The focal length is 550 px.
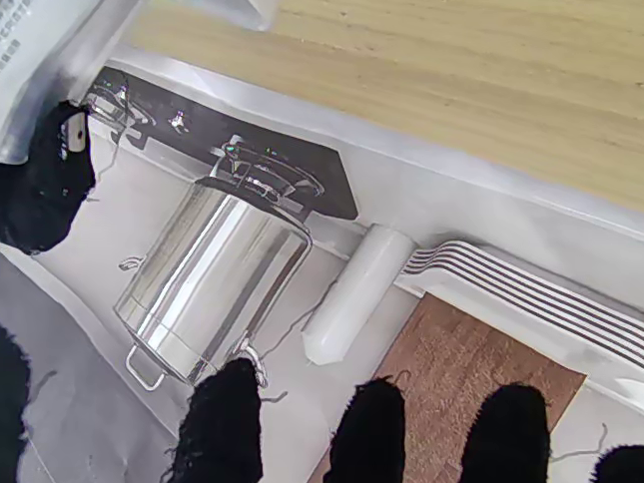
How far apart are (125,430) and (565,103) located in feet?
2.046

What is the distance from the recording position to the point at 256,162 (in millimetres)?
742

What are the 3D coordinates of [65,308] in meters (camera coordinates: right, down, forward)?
(-0.392, 0.103, 0.806)

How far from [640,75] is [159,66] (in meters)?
0.693

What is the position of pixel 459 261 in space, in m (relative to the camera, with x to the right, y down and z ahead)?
(0.136, 0.022, 0.553)

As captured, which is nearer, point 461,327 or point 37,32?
point 37,32

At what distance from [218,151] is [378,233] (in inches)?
11.01

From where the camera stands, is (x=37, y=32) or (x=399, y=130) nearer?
(x=37, y=32)

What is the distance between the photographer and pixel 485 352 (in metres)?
0.552

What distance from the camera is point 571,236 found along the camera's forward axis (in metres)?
0.511

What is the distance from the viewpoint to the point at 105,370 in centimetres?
73.6

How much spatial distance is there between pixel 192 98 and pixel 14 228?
0.633 meters

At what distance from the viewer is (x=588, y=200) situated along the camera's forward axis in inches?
19.74

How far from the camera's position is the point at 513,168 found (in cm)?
54.0

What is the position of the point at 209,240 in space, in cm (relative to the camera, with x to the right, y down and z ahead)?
(-13.2, 0.0, 63.5)

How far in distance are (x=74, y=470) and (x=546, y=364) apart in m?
0.611

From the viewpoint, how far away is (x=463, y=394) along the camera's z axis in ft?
1.797

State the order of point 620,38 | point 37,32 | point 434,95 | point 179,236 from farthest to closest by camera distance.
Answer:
point 179,236
point 434,95
point 620,38
point 37,32

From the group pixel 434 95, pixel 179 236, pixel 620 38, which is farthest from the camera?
pixel 179 236

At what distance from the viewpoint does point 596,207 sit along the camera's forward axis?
49.6cm

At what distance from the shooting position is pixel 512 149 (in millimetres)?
502

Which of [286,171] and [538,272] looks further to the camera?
[286,171]

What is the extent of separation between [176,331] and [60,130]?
0.462m
